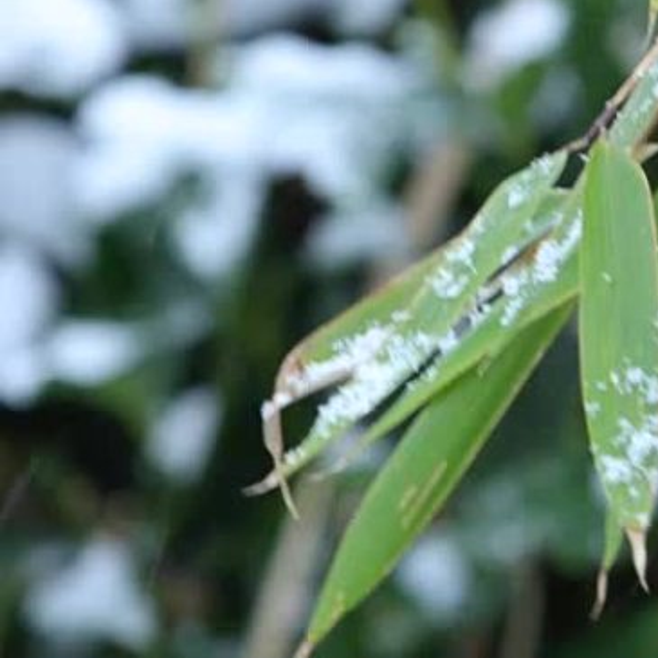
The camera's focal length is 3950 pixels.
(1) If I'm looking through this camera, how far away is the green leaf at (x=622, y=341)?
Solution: 93.8cm
